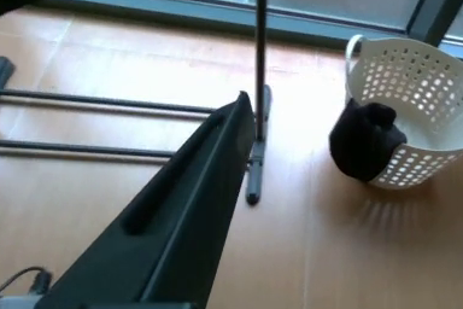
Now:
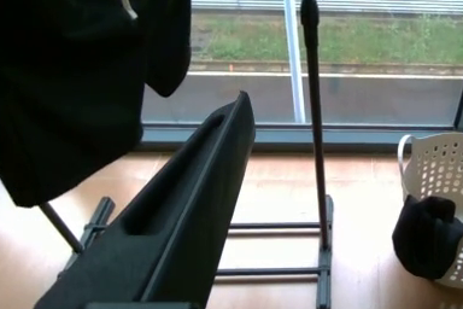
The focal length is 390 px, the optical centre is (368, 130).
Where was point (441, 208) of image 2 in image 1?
[382, 115]
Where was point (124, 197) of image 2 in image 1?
[27, 59]
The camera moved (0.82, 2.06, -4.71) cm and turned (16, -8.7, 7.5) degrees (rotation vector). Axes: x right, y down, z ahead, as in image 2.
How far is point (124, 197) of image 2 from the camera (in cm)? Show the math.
In image 1: (27, 59)
Lens distortion: too large to triangulate
Depth by eye ≈ 140.9 cm
